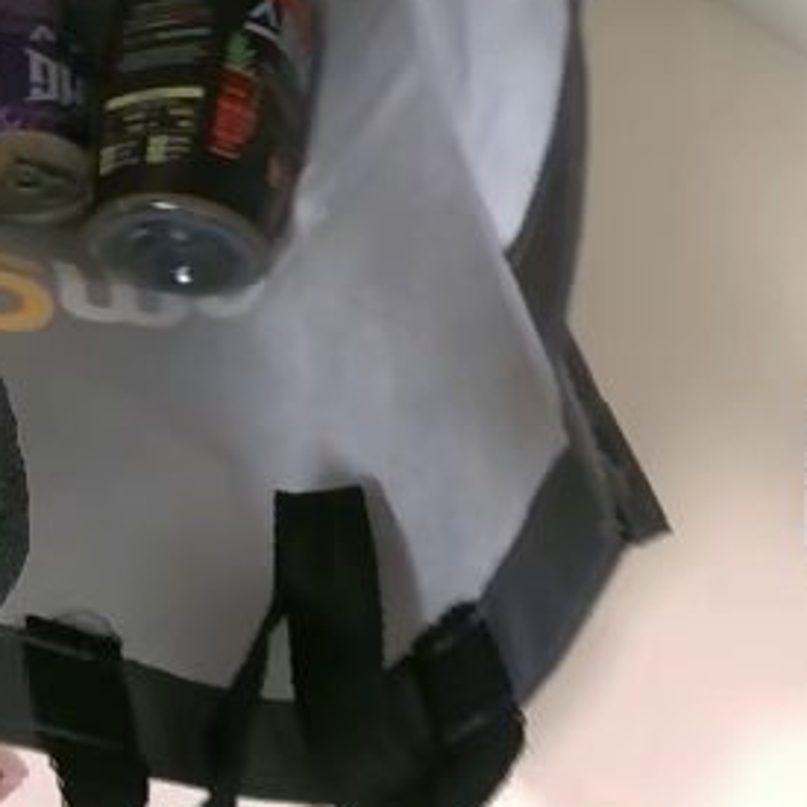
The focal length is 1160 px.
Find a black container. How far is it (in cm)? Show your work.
Pixel: (203, 86)
Endpoints: (94, 94), (310, 114)
Size in the image = sqrt((310 - 94)**2 + (114 - 94)**2) = 217 px
Real size ~ 7.3 cm
Distance = focal length * real size / size in the image = 1160 * 7.3 / 217 = 39.0 cm
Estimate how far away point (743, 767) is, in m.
0.34
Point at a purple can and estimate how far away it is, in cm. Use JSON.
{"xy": [24, 86], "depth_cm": 39.1}
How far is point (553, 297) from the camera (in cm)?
27.4
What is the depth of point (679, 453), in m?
0.38
